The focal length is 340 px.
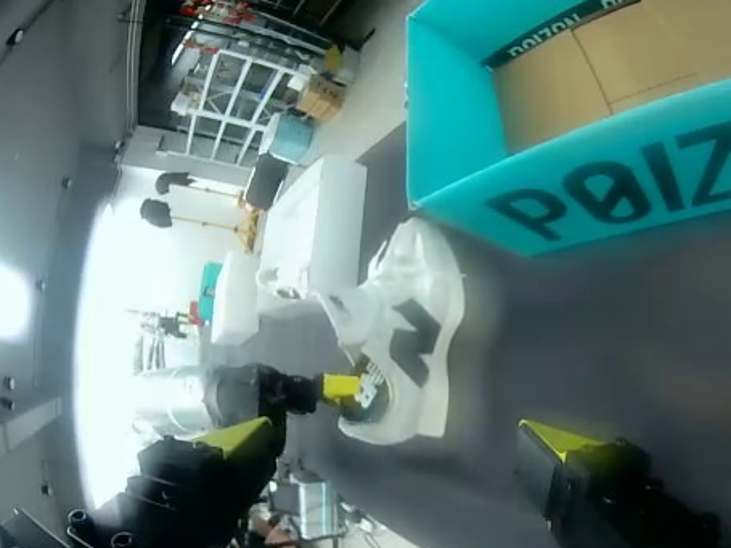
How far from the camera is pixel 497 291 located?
354mm

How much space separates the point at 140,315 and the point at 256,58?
2540 millimetres

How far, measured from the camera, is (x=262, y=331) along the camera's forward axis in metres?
1.152

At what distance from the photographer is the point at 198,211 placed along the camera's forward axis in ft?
14.826

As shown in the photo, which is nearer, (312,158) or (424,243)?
(424,243)

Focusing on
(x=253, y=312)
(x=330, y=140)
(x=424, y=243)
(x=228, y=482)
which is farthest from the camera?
(x=330, y=140)

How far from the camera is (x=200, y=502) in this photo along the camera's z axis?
0.063m

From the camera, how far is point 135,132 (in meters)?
4.190

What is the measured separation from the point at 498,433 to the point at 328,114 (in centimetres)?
344.9

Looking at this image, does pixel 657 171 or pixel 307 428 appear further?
pixel 307 428

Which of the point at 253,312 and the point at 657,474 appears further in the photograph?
the point at 253,312

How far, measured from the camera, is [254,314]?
1243 millimetres

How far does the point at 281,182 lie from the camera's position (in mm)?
1811

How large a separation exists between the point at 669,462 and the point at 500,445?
184 millimetres

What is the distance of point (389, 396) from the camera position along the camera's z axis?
1.184 ft

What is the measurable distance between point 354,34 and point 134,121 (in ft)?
11.692

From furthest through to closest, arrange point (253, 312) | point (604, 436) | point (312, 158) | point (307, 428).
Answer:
point (312, 158), point (253, 312), point (307, 428), point (604, 436)

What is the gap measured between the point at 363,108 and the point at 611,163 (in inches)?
112.16

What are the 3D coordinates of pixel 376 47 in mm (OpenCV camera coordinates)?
(50, -2190, 2746)

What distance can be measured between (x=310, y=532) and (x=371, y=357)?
6.988 ft

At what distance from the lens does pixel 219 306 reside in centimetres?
129.9

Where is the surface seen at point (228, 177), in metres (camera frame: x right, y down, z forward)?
(-2.108, -1.496, 4.787)

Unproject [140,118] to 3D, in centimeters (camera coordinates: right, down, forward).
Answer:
(-369.0, -258.2, 419.4)
